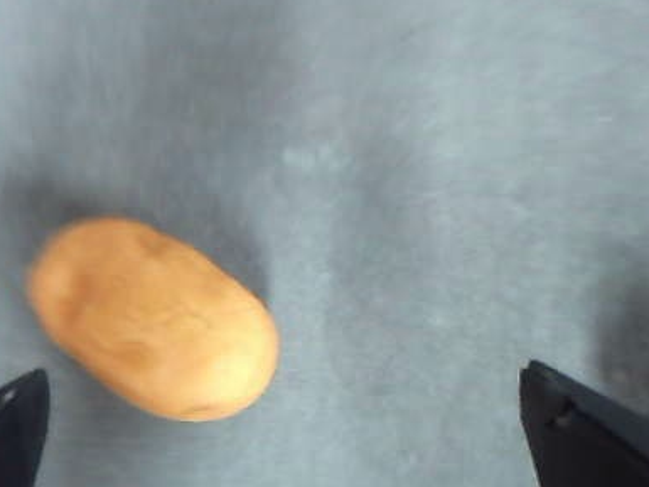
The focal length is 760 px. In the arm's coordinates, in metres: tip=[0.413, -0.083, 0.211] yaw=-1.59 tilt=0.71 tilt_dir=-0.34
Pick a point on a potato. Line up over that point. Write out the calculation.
Potato: pixel (159, 319)
Going straight down, the gripper lands at: (167, 441)
Offset right in the picture ≈ -0.012 m
Offset up in the picture ≈ 0.038 m
Picture right, in the arm's axes = (cos(yaw), sin(yaw)) = (cos(-1.59), sin(-1.59)) = (-0.019, -1.000)
Picture up, in the arm's axes = (-sin(yaw), cos(yaw)) = (1.000, -0.019)
Move = offset right × picture right + offset up × picture up = -0.012 × (-0.019, -1.000) + 0.038 × (1.000, -0.019) = (0.038, 0.011) m
New position = tip + move = (0.413, -0.083) + (0.038, 0.011) = (0.451, -0.072) m
Distance to move = √(0.038² + 0.011²) = 0.040 m
Lined up to begin with (within 0.02 m)? 0.040 ≥ 0.02, so no
